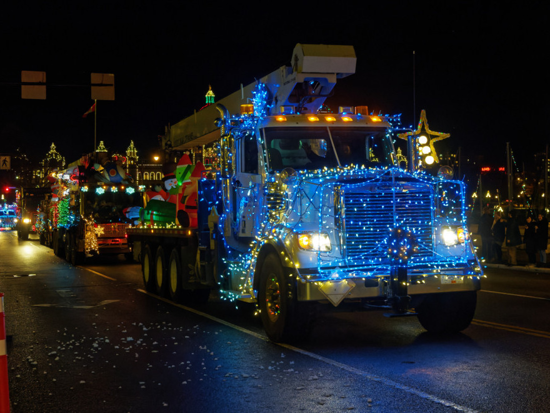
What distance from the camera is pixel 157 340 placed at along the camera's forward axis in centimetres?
922

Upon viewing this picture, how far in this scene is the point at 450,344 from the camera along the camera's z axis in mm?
8493

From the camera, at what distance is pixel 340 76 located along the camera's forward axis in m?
11.4

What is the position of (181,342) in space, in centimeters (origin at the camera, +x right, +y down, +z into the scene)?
(-121, 177, 903)

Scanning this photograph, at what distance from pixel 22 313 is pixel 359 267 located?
664 cm

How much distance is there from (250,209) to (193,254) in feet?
9.02

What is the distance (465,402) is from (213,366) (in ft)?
9.29

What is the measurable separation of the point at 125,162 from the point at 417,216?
18.4m

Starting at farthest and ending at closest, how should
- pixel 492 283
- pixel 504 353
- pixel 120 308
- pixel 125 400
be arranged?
pixel 492 283
pixel 120 308
pixel 504 353
pixel 125 400

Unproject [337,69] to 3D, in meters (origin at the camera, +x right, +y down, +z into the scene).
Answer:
(1.00, -2.20, 11.17)

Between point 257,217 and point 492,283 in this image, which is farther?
point 492,283

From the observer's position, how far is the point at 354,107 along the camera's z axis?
1048cm

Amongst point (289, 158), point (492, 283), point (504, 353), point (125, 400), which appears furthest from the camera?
point (492, 283)

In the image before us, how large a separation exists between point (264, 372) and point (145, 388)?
4.14ft

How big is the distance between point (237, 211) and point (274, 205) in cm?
134

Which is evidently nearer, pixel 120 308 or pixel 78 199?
pixel 120 308

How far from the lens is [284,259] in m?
8.37

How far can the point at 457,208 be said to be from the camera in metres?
8.97

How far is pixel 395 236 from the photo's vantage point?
8.41 meters

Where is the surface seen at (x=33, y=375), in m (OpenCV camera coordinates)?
(-2.55, 1.79, 7.35)

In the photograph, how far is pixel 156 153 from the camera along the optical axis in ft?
50.9

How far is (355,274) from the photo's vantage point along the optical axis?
819 centimetres

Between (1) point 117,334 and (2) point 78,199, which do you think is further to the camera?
(2) point 78,199
